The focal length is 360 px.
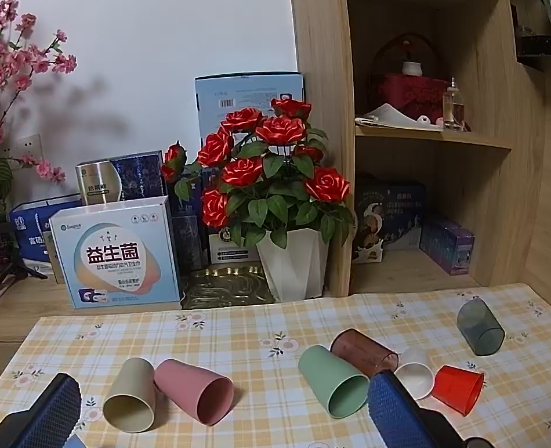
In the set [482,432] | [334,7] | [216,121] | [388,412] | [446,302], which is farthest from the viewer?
[216,121]

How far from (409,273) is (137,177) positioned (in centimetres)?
73.2

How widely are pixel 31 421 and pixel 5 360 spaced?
88.4 centimetres

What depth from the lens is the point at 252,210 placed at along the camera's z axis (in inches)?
23.13

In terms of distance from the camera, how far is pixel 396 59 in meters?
0.859

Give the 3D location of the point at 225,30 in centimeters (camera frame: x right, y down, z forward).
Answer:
(-11.6, -53.4, 87.0)

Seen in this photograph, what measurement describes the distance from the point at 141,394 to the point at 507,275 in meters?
0.887

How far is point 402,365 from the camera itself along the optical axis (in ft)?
1.519

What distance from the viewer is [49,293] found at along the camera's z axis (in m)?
0.821

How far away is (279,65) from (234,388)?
810 mm

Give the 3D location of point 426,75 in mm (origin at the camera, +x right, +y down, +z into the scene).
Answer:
(436, -427, 888)

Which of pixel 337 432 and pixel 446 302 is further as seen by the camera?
pixel 446 302

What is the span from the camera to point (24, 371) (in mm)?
488

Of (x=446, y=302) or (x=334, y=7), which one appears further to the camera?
(x=446, y=302)

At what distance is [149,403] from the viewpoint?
0.397 meters

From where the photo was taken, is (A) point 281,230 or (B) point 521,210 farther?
(B) point 521,210

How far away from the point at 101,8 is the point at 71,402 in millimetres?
1063

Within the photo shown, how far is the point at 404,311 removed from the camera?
69.3 cm

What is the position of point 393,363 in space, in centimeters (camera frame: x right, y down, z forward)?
(17.8, 19.5, 47.2)

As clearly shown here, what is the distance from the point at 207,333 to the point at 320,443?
0.311 meters

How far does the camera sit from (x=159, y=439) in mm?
392

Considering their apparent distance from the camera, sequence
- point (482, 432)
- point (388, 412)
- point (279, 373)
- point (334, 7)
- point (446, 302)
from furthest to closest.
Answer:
1. point (446, 302)
2. point (334, 7)
3. point (279, 373)
4. point (482, 432)
5. point (388, 412)

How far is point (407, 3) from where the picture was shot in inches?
32.94
